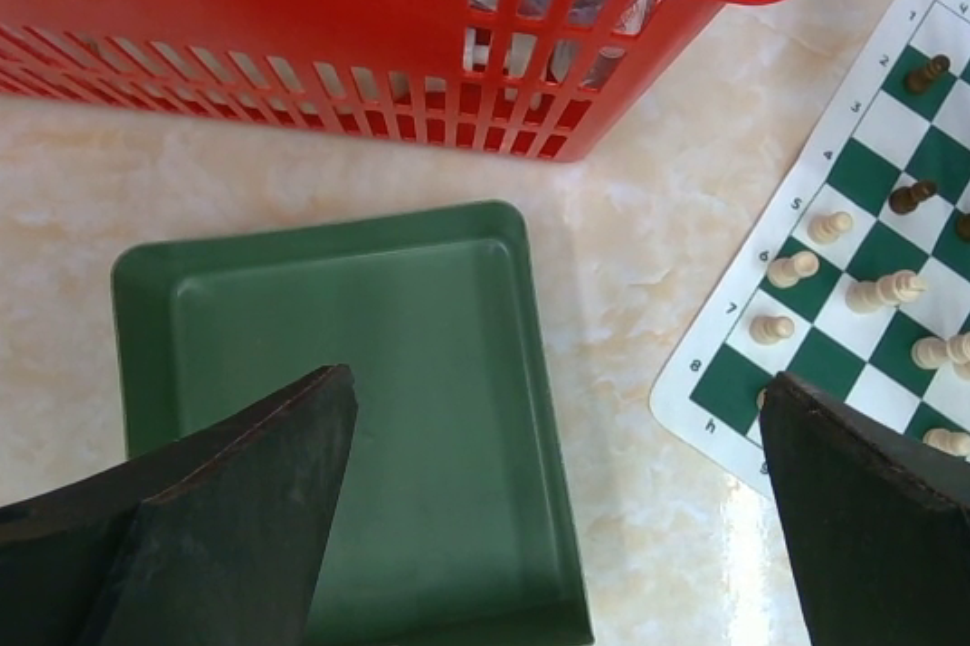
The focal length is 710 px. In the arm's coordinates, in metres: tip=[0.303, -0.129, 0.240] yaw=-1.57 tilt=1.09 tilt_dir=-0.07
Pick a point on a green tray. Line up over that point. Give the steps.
Green tray: pixel (453, 560)
Where the gripper would land: (502, 427)
Gap right in the image ~ -0.024 m
Gap up in the image ~ -0.066 m
Image right, in the arm's axes = (cos(yaw), sin(yaw)) = (cos(-1.57), sin(-1.57)) = (0.001, -1.000)
Image up, in the arm's axes = (-sin(yaw), cos(yaw)) = (1.000, 0.001)
Move = gap right * image right + gap up * image up = -0.024 * (0.001, -1.000) + (-0.066) * (1.000, 0.001) = (-0.066, 0.024) m
Goal = tip + move = (0.303, -0.129) + (-0.066, 0.024) = (0.237, -0.105) m
Distance to move = sqrt((-0.066)**2 + 0.024**2) = 0.070 m
Already lined up (within 0.02 m)? 0.070 >= 0.02, so no
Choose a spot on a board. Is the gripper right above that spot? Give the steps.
Board: pixel (878, 140)
Where the gripper would land: (502, 427)
Gap right in the image ~ 0.218 m
Gap up in the image ~ 0.168 m
Image right, in the arm's axes = (cos(yaw), sin(yaw)) = (cos(-1.57), sin(-1.57)) = (0.001, -1.000)
Image up, in the arm's axes = (-sin(yaw), cos(yaw)) = (1.000, 0.001)
Move = gap right * image right + gap up * image up = 0.218 * (0.001, -1.000) + 0.168 * (1.000, 0.001) = (0.168, -0.218) m
Goal = tip + move = (0.303, -0.129) + (0.168, -0.218) = (0.471, -0.347) m
Distance to move = sqrt(0.168**2 + (-0.218)**2) = 0.275 m
Lined up (within 0.02 m)? 0.275 >= 0.02, so no
